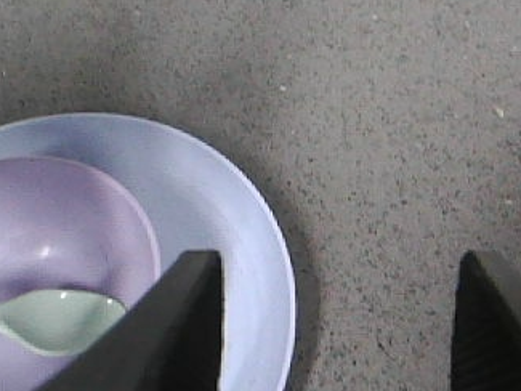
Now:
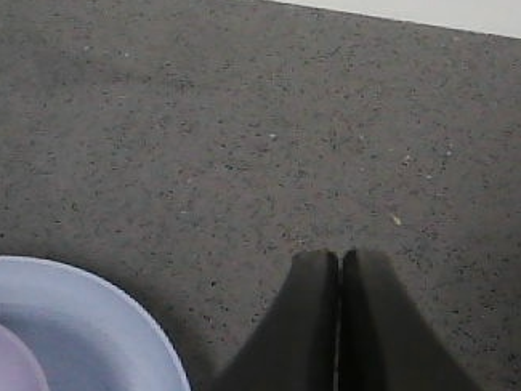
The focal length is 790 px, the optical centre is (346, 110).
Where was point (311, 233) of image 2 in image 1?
[411, 118]
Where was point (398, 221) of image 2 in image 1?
[501, 114]
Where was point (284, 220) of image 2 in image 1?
[384, 103]
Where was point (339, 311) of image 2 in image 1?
on the gripper
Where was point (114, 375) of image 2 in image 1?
[214, 237]
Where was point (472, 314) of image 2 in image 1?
out of view
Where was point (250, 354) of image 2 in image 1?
on the gripper
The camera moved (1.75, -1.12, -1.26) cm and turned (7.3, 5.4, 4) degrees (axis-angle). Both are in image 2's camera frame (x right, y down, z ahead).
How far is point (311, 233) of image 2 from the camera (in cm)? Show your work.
In image 1: (411, 118)
Lens distortion: small
With the camera's turn undone = (411, 118) rotated by (-7.3, -5.4, -4) degrees = (341, 217)
Parallax in x = 341 - 311 = 30 px
Pixels from centre = 341 - 346 = -5 px
Depth = (focal length * move right - pixels from centre * move ahead) / parallax = (790 * 1.75 - (-5) * (-1.26)) / 30 = (1382.5 - 6.3) / 30 = 1376.2 / 30 = 45.9 cm
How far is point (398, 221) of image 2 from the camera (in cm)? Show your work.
In image 1: (501, 114)
Lens distortion: small
With the camera's turn undone = (501, 114) rotated by (-7.3, -5.4, -4) degrees = (429, 206)
Parallax in x = 429 - 398 = 31 px
Pixels from centre = 429 - 346 = 83 px
Depth = (focal length * move right - pixels from centre * move ahead) / parallax = (790 * 1.75 - 83 * (-1.26)) / 31 = (1382.5 - (-104.58)) / 31 = 1487.08 / 31 = 48.0 cm
